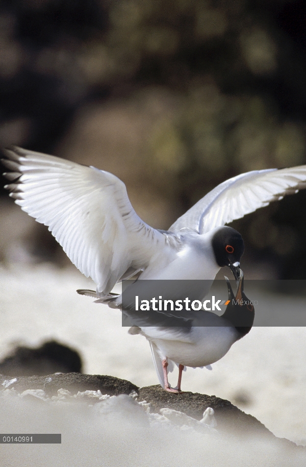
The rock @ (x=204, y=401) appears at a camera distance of 1.42 m.
